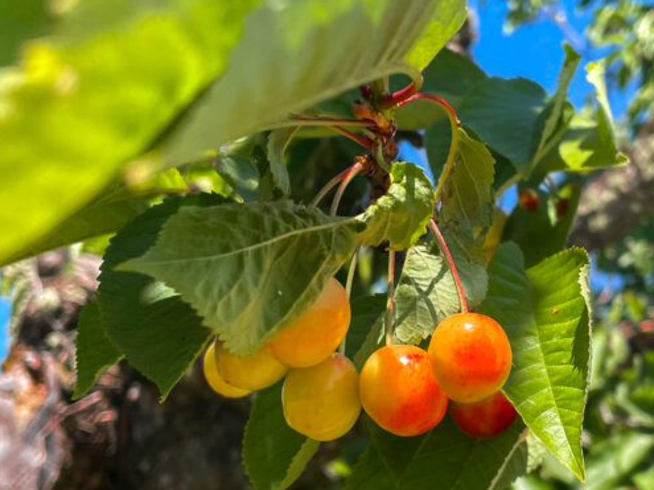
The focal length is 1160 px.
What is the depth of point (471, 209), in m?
0.295
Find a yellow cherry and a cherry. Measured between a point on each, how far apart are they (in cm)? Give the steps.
Yellow cherry: at (315, 329), depth ≈ 25.0 cm
Cherry: at (400, 390), depth ≈ 26.2 cm
Gap across the image ≈ 2.3 cm
Depth gap = 26.2 − 25.0 = 1.2 cm
Total distance = √(gap across the image² + depth gap²) = √(2.3² + 1.2²) = 2.6 cm
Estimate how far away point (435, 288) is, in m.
0.285
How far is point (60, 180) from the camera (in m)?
0.137
